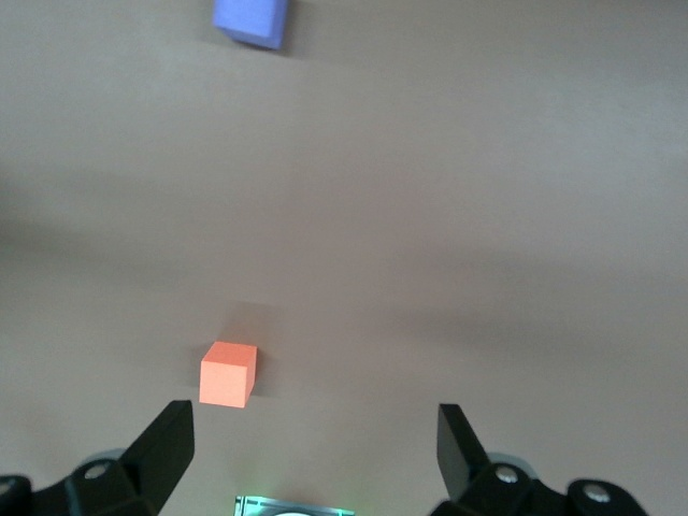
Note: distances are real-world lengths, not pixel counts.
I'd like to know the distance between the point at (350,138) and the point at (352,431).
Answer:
427 millimeters
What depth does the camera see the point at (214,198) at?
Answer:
534 millimeters
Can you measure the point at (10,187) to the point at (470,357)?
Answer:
657 millimeters
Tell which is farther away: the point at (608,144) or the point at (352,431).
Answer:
The point at (352,431)
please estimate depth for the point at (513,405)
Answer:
613 millimeters
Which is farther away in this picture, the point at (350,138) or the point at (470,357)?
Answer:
The point at (470,357)
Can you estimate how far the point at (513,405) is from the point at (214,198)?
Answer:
517 millimeters
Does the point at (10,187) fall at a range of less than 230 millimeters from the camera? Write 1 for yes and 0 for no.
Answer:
0
